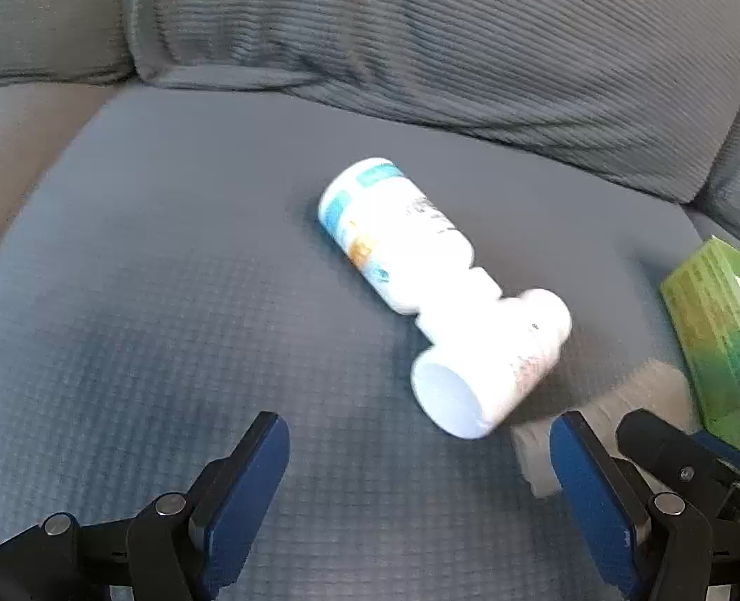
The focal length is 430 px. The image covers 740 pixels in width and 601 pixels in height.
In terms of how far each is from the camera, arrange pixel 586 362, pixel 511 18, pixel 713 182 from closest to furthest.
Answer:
pixel 586 362 < pixel 511 18 < pixel 713 182

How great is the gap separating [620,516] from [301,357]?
0.516 ft

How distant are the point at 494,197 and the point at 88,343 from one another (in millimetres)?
293

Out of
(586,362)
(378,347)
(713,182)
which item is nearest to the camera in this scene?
(378,347)

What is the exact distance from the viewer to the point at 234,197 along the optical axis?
25.4 centimetres

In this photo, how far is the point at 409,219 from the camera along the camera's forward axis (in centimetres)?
19.9

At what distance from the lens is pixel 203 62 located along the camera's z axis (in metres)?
0.312

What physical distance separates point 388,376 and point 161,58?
0.328m

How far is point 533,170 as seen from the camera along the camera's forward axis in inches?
14.25

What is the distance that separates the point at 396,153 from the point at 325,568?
0.937 ft

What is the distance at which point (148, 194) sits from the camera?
0.242 metres

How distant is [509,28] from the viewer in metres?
0.278

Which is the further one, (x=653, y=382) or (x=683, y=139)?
(x=683, y=139)

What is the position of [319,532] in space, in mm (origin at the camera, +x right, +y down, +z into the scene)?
(-22, 92, 153)

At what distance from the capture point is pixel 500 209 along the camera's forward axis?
0.311 meters

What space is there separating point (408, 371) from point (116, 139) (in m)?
0.273

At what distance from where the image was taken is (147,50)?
288 mm

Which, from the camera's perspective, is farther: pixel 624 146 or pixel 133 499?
pixel 624 146

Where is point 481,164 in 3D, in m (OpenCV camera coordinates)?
(0.093, -0.116, 0.343)

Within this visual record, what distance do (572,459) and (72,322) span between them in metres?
0.224

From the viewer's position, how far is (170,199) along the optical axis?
24.3 cm

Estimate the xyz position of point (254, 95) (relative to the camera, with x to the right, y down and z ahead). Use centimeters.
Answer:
(-10.4, -17.6, 33.3)
